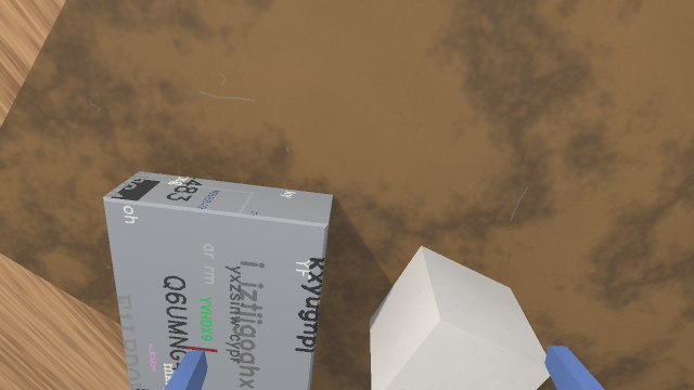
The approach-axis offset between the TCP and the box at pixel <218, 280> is 2.1 centimetres.
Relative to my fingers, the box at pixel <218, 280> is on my left.
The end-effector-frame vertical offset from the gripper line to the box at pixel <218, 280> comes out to 1.1 centimetres up.
